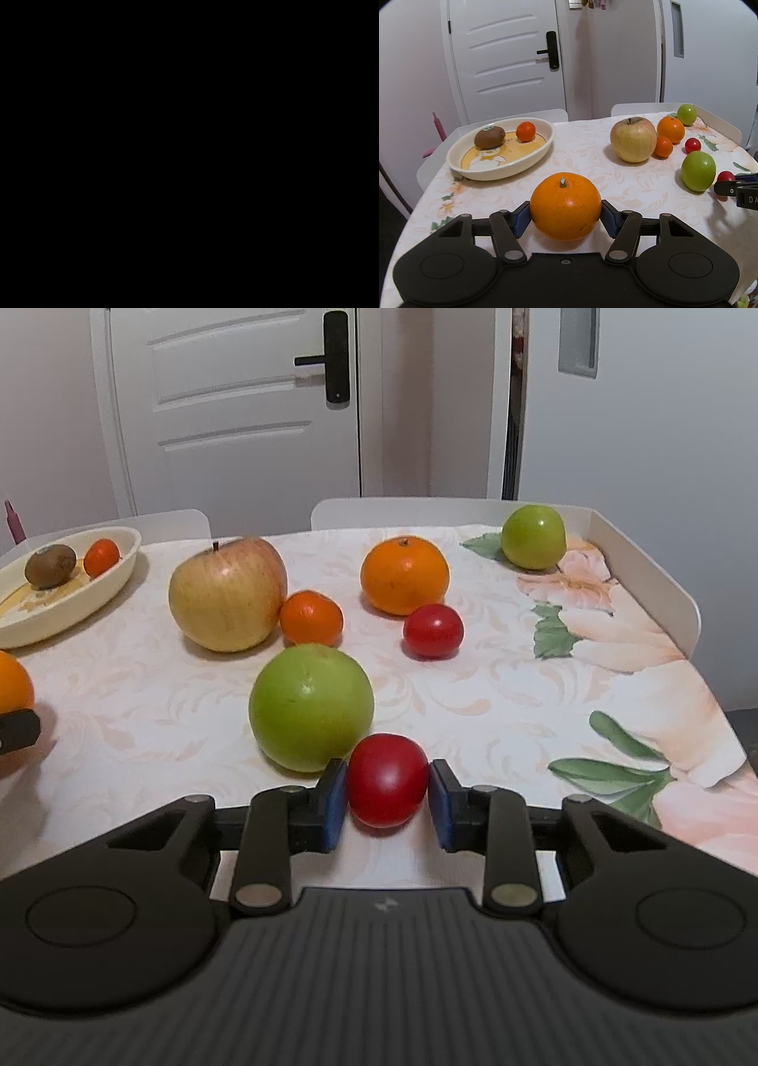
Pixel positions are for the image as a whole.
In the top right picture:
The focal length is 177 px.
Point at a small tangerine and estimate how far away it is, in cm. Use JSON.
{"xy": [526, 132], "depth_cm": 31.1}
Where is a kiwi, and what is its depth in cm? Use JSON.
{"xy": [489, 136], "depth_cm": 29.9}
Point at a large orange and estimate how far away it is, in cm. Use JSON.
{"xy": [566, 206], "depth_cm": 11.8}
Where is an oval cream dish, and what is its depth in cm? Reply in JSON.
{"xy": [530, 158], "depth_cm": 23.1}
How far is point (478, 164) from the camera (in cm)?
27.4
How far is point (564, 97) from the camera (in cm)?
118.1
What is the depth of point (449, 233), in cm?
7.5
